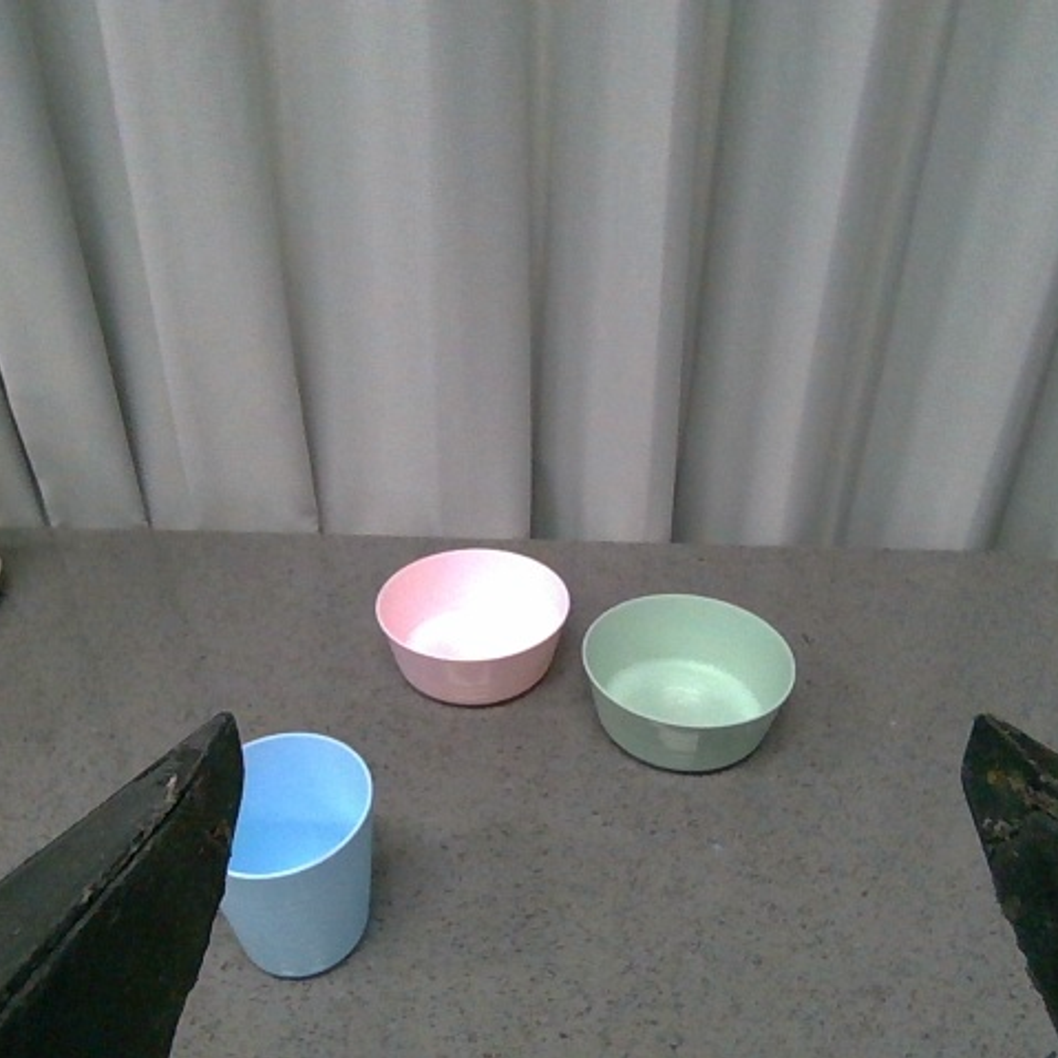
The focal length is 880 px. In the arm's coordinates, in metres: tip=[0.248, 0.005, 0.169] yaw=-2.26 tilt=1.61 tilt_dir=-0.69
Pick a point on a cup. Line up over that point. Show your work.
Cup: at (328, 822)
Where the gripper would land: below the image
Gap right in the image: about -0.104 m
Gap up in the image: about 0.223 m
Image right, in the arm's axes = (cos(yaw), sin(yaw)) = (cos(-2.26), sin(-2.26)) = (-0.636, -0.772)
Image up, in the arm's axes = (-sin(yaw), cos(yaw)) = (0.772, -0.636)
Move = gap right * image right + gap up * image up = -0.104 * (-0.636, -0.772) + 0.223 * (0.772, -0.636) = (0.238, -0.062) m
Target = tip + move = (0.248, 0.005) + (0.238, -0.062) = (0.486, -0.057) m
Distance to move = sqrt(0.238^2 + (-0.062)^2) = 0.246 m
Lined up to begin with (within 0.02 m)? 0.246 >= 0.02, so no
